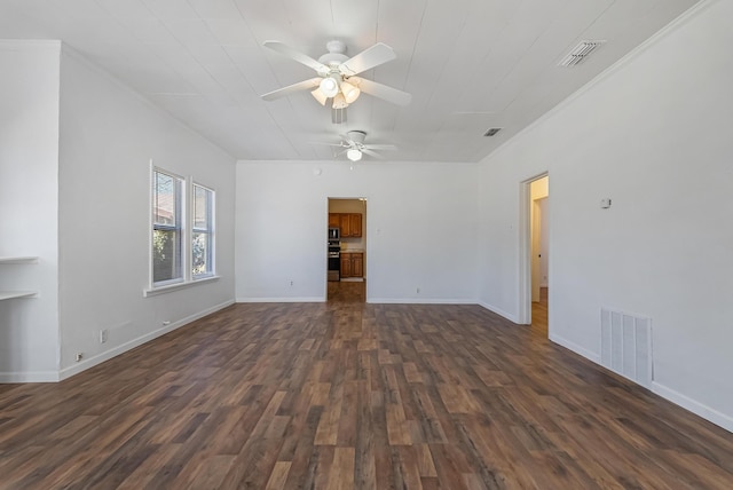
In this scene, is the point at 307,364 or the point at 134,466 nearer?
the point at 134,466

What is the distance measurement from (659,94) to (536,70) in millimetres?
937

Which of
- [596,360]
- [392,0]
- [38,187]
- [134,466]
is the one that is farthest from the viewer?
[596,360]

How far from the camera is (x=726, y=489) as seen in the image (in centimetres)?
150

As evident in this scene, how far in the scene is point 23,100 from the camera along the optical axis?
8.73 feet

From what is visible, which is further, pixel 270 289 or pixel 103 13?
pixel 270 289

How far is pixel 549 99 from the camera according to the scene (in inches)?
140

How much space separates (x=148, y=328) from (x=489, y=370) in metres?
3.71

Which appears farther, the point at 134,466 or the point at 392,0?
the point at 392,0

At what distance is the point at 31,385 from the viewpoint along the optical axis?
2590 mm

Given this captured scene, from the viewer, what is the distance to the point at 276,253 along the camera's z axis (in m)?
6.40

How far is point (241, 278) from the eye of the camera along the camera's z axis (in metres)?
6.36

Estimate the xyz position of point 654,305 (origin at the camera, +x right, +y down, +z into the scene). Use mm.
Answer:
(2234, 466, 2551)

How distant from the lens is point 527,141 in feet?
14.9

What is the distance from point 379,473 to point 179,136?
4.53 m

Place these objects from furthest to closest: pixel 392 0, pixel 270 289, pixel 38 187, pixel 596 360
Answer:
pixel 270 289 → pixel 596 360 → pixel 38 187 → pixel 392 0

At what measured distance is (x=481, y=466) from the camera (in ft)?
5.44

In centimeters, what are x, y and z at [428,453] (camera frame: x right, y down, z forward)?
(33, 112, 176)

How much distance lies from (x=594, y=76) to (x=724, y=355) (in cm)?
248

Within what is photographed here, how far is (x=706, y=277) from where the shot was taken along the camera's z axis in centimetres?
216

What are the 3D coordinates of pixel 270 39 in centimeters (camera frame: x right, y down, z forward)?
(-74, -160, 256)

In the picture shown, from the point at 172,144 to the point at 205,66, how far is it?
1.65 meters

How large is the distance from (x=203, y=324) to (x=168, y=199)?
1.76 meters
